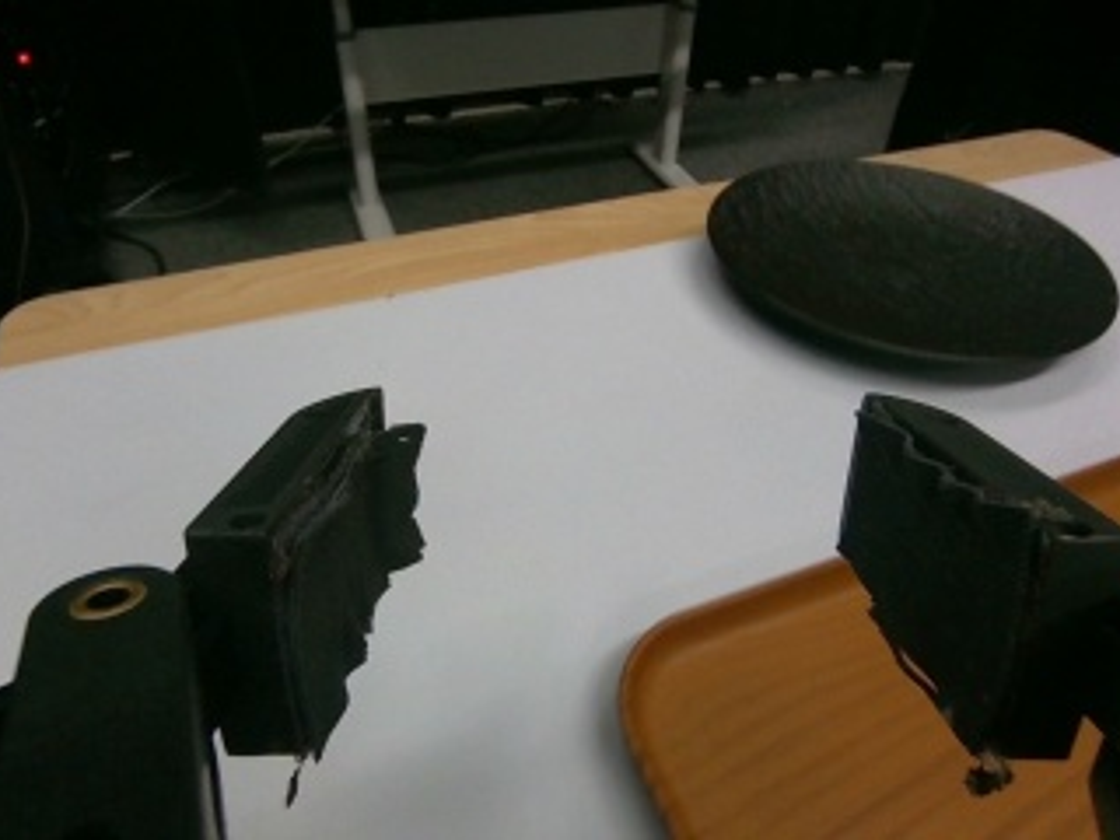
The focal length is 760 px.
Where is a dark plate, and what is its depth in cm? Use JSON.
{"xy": [911, 260], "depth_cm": 42.1}
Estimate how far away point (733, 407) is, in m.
0.339
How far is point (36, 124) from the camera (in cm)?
143.8
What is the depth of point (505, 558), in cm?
27.6
